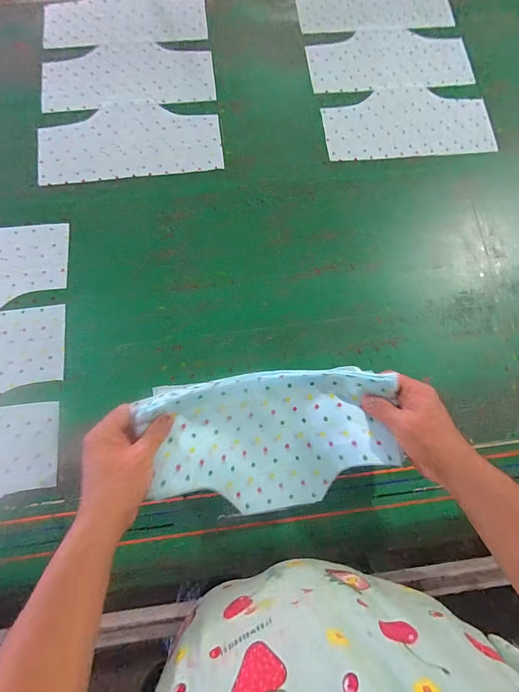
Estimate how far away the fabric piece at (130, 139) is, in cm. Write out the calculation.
Edge pixels: (37, 150), (219, 132)
Real span: about 33.3 cm
Apparent span = sqrt((219 - 37)^2 + (150 - 132)^2) = 183 px
Focal length: about 360 px
Distance = focal length * real span / apparent span = 360 * 33.3 / 183 = 65.5 cm
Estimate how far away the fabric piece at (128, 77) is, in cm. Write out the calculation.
Edge pixels: (41, 83), (213, 70)
Real span: about 33.4 cm
Apparent span = sqrt((213 - 41)^2 + (83 - 70)^2) = 172 px
Distance = focal length * real span / apparent span = 360 * 33.4 / 172 = 69.9 cm
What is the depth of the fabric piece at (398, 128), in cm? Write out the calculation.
Edge pixels: (323, 128), (488, 116)
Real span: about 31.5 cm
Apparent span = sqrt((488 - 323)^2 + (128 - 116)^2) = 165 px
Distance = focal length * real span / apparent span = 360 * 31.5 / 165 = 68.7 cm
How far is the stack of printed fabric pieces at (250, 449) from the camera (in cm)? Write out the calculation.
Edge pixels: (132, 430), (399, 388)
Real span: about 33.4 cm
Apparent span = sqrt((399 - 132)^2 + (430 - 388)^2) = 270 px
Distance = focal length * real span / apparent span = 360 * 33.4 / 270 = 44.5 cm
